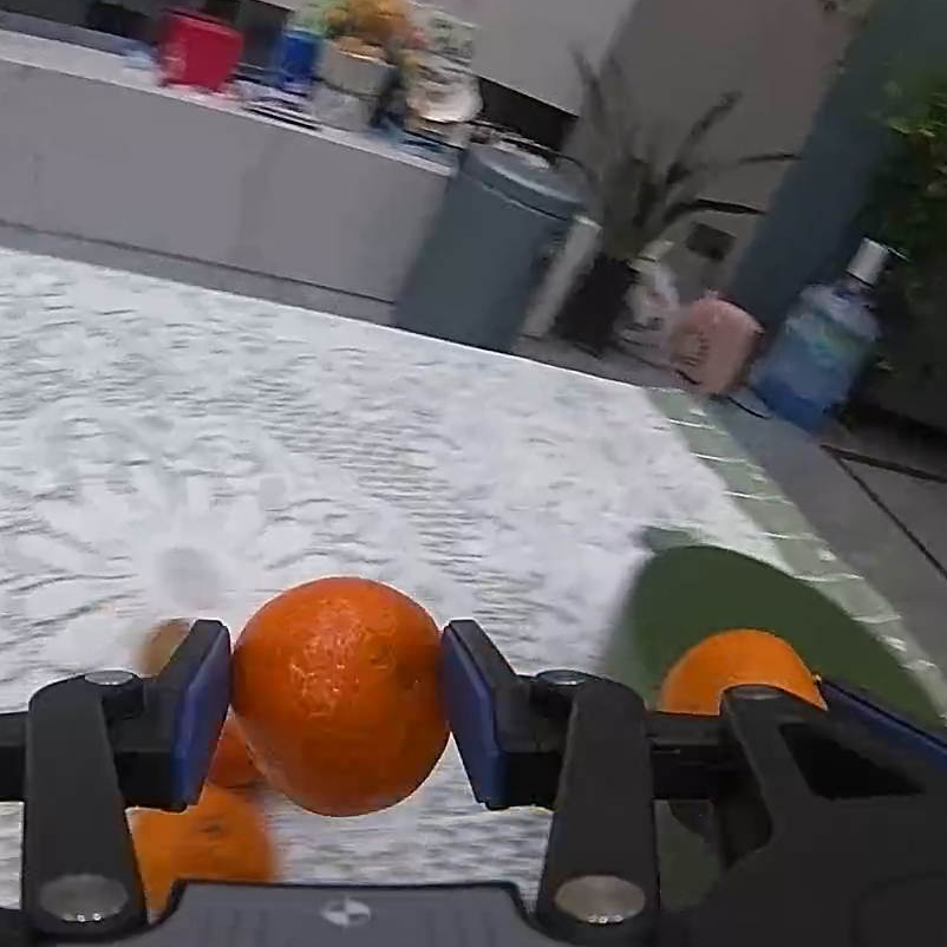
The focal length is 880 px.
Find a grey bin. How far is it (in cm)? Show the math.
Position in the image: (489, 259)
Edge pixels: (433, 224), (546, 275)
Size in the image = sqrt((546 - 433)**2 + (275 - 224)**2) = 124 px
Actual size ~ 23.6 cm
Distance = focal length * actual size / size in the image = 880 * 23.6 / 124 = 167.5 cm
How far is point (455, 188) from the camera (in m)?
1.63
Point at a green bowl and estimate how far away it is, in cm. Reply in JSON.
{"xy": [755, 601], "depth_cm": 37.8}
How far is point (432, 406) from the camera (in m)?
0.57
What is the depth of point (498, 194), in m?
1.54
